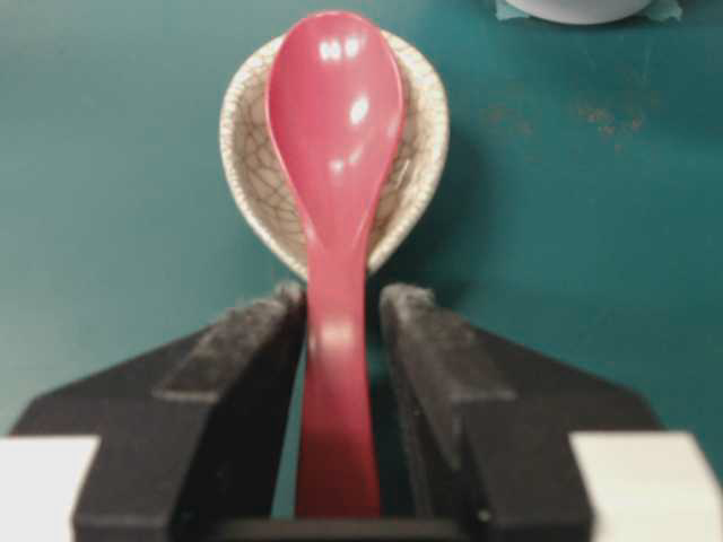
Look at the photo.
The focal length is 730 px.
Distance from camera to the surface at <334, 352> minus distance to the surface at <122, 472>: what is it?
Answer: That's about 7.4 cm.
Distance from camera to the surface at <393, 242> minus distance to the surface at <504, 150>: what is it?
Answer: That's about -4.6 cm.
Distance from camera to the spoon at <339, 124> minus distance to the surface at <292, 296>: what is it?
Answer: That's about 3.9 cm.
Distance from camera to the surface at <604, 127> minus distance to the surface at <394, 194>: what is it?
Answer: That's about 3.4 cm.
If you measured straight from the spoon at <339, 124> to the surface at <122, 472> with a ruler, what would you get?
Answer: They're about 13.4 cm apart.
